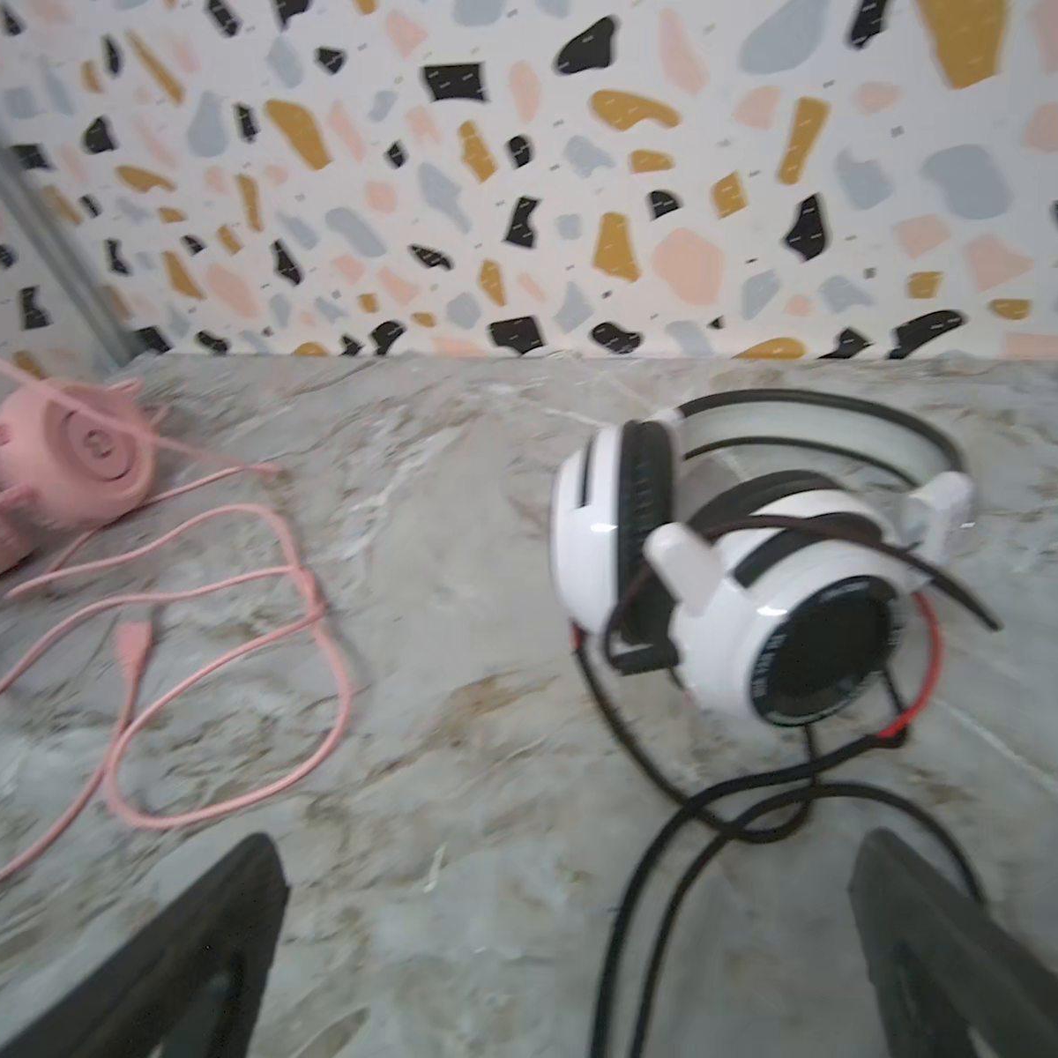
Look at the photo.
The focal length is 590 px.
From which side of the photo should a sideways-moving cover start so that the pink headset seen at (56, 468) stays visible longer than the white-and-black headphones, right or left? Right
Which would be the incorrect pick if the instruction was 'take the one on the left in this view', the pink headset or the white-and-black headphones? The white-and-black headphones
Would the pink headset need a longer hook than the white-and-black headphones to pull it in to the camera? Yes
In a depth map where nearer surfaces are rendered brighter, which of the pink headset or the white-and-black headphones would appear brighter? The white-and-black headphones
